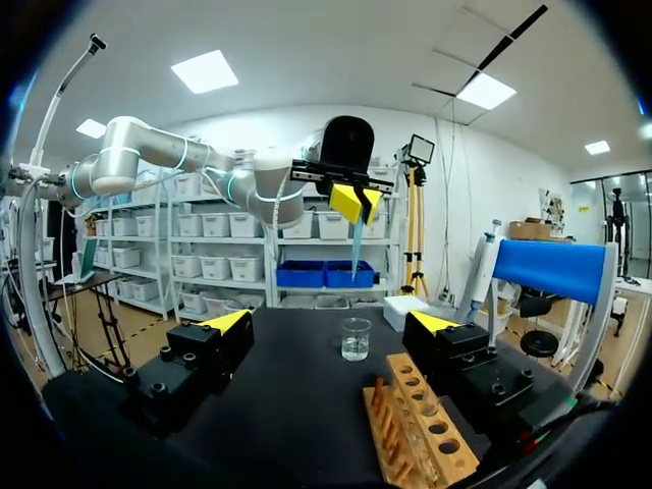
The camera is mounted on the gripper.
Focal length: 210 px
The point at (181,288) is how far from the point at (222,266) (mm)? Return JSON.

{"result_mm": 820}

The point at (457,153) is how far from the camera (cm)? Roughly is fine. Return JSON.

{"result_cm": 244}

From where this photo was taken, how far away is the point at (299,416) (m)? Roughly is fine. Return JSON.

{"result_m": 0.25}

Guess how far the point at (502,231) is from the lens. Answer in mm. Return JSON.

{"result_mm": 2480}

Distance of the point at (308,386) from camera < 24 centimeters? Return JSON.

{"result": false}

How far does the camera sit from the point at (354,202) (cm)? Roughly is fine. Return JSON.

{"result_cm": 19}

